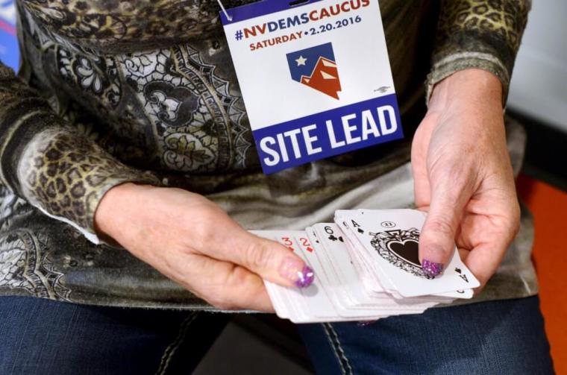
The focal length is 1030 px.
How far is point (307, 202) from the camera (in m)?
0.82
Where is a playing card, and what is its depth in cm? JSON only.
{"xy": [403, 251], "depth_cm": 72.1}
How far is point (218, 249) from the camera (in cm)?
68.2
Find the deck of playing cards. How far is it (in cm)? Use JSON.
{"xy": [364, 270], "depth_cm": 70.8}
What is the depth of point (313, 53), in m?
0.73
